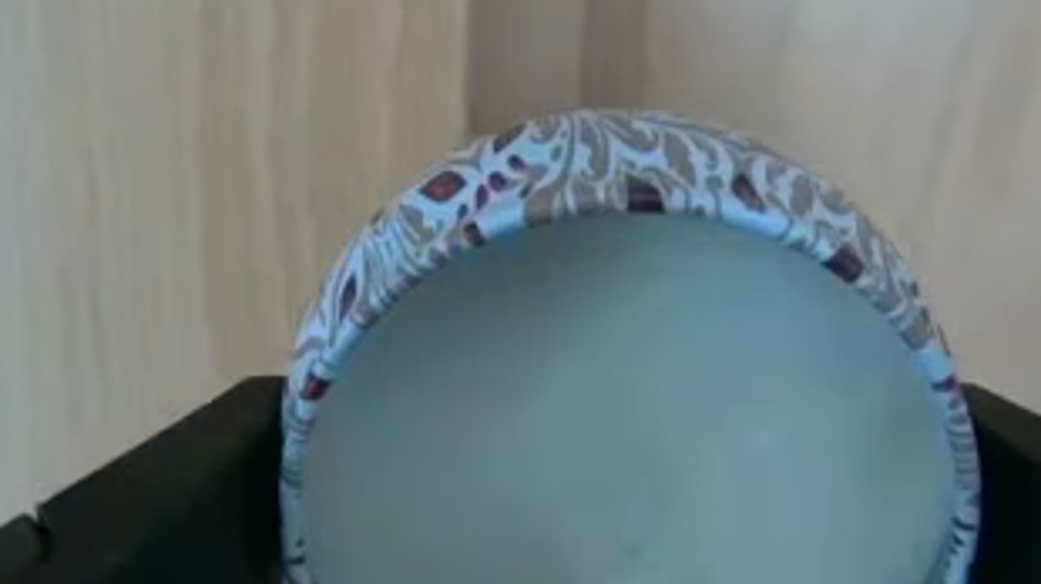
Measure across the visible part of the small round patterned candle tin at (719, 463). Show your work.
Physical size: about 5.5 cm
Edge pixels: (283, 463), (978, 463)
Apparent size = 978 - 283 = 695 px
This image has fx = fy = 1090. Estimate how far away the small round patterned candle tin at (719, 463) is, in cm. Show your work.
Distance from the camera = focal length * physical size / apparent size = 1090 * 5.5 / 695 = 8.6 cm
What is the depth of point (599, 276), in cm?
8.2
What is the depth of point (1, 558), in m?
0.07
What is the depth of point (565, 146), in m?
0.08
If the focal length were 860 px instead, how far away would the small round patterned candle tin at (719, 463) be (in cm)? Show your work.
Distance from the camera = focal length * physical size / apparent size = 860 * 5.5 / 695 = 6.8 cm
